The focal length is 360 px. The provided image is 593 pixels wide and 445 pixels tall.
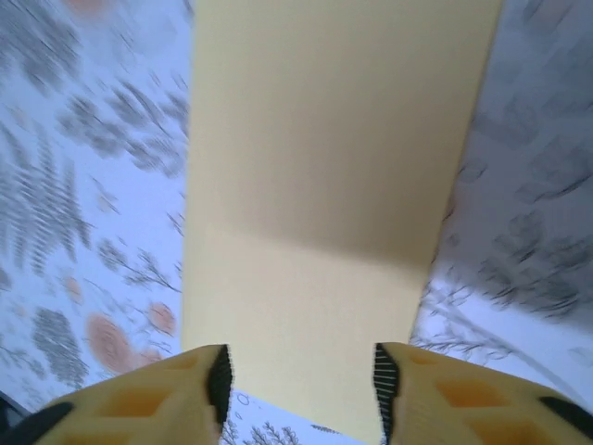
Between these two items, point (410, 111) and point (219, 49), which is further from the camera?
point (219, 49)

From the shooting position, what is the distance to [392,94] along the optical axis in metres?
0.109

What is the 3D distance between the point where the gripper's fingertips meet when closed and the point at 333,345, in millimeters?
51

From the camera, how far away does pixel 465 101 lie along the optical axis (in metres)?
0.101

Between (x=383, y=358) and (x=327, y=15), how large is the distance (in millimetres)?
102

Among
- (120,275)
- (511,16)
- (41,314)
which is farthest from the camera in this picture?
(41,314)

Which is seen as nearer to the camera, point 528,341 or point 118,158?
point 528,341

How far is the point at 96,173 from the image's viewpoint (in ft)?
0.590

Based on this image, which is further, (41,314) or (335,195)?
(41,314)

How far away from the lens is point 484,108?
9.9cm

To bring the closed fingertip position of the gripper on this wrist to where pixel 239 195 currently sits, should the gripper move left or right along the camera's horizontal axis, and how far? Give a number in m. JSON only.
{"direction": "left", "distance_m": 0.025}

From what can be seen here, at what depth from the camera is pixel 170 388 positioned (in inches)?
2.69

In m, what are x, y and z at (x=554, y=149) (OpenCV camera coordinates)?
(0.067, -0.019, 0.094)

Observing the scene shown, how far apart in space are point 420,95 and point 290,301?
89 millimetres

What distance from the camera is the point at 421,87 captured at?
0.344ft

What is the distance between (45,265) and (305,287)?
18.2 centimetres

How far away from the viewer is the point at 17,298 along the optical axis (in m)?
0.253

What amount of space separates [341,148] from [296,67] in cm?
3.1

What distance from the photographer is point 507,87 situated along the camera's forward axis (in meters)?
0.096

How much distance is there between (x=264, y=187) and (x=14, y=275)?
219mm

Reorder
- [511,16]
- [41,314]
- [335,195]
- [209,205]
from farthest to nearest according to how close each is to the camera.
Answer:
[41,314], [209,205], [335,195], [511,16]

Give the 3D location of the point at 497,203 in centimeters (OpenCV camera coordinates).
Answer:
(5.7, -0.5, 10.3)

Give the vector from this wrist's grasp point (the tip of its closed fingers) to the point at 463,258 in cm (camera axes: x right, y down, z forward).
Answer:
(5.0, -2.4, 1.8)

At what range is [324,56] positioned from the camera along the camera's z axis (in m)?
0.115

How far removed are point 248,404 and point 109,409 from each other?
4.64 inches

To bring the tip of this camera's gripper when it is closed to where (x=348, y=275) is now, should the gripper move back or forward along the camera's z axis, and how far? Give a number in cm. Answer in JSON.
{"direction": "forward", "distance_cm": 3.7}

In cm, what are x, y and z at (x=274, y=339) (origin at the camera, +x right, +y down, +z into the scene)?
(-1.0, 5.0, 15.4)
